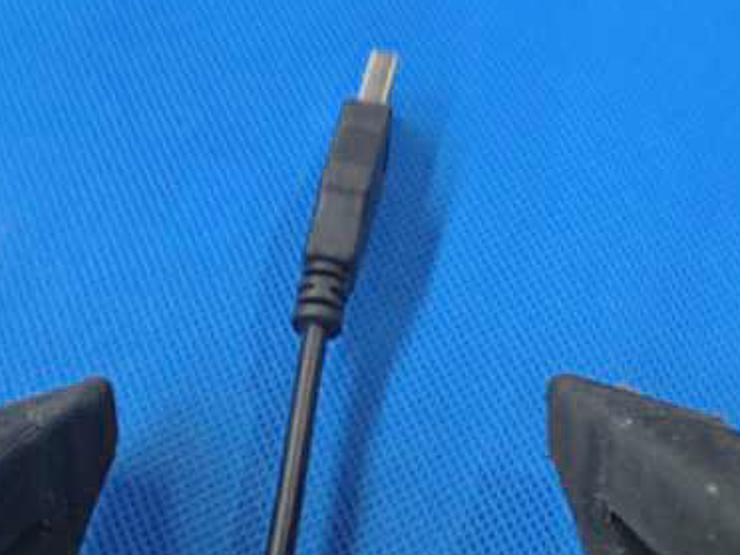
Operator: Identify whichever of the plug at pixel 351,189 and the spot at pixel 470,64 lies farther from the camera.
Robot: the spot at pixel 470,64
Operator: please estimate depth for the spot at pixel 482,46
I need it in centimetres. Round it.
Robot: 21 centimeters
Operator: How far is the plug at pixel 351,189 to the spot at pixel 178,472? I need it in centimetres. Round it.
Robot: 4 centimeters
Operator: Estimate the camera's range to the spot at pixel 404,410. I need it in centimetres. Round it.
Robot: 18 centimeters
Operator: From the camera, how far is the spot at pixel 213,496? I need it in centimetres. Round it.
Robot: 17 centimeters
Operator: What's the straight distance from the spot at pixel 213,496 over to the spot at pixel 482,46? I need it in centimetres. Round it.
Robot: 9 centimeters
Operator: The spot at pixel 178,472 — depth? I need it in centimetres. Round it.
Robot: 17 centimeters
